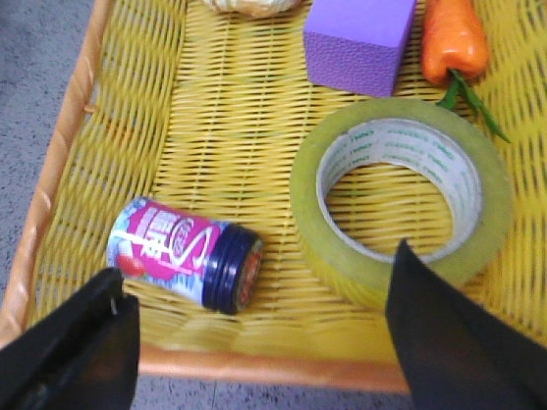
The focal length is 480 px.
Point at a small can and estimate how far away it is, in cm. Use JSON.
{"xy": [203, 258], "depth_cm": 25.2}
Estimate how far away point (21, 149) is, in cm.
37.5
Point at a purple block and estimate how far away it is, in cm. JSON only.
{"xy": [357, 25], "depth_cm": 29.3}
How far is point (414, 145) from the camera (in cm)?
28.2
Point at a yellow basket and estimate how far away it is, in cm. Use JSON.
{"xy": [191, 104], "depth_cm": 36.1}
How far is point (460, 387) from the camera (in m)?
0.080
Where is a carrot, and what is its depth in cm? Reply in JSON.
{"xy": [456, 55], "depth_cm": 29.9}
